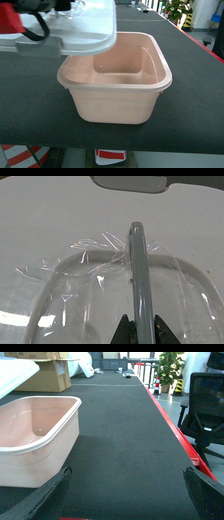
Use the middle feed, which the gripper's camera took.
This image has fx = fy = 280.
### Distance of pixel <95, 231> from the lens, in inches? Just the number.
7.3

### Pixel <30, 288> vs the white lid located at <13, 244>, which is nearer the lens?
pixel <30, 288>

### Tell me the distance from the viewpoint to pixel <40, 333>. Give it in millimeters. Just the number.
132

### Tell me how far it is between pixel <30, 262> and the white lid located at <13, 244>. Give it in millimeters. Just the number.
21

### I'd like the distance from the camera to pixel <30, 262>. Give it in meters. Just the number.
0.164

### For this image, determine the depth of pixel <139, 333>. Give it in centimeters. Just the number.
8.6

